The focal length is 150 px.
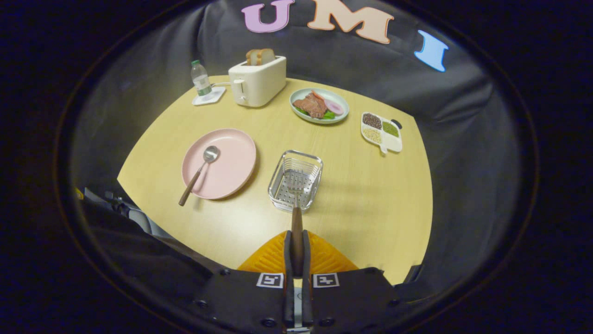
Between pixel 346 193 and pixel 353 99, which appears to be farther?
pixel 353 99

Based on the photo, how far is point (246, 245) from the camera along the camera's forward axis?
273 millimetres

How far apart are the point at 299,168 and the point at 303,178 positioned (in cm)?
3.5

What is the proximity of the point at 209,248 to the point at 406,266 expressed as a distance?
51.3cm

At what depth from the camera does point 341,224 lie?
31.7 cm

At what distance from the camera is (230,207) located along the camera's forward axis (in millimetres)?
308

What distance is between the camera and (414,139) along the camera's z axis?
48.6cm

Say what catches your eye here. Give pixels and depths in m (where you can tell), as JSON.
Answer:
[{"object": "spoon", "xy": [200, 171], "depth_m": 0.323}, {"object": "pink plate", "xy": [231, 157], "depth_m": 0.363}, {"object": "round wooden table", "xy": [370, 203], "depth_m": 0.347}, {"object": "fork", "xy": [296, 218]}, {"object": "wire cutlery holder", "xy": [311, 163]}, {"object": "white toaster", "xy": [257, 81], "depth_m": 0.352}]

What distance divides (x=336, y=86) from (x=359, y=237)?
0.749 m

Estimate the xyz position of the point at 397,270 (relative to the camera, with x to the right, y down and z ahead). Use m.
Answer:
(0.264, 0.300, 0.258)

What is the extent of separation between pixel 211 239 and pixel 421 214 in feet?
1.905

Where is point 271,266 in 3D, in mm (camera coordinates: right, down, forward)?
(-18, 70, 80)

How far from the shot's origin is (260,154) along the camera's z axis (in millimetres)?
381

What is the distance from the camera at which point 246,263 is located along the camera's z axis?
0.081 metres

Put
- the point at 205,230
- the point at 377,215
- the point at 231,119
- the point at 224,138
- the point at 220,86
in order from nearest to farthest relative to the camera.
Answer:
the point at 205,230
the point at 377,215
the point at 224,138
the point at 231,119
the point at 220,86

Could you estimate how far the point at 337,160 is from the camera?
39.6 centimetres

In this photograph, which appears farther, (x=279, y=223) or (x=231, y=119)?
(x=231, y=119)

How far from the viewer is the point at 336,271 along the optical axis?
73 millimetres
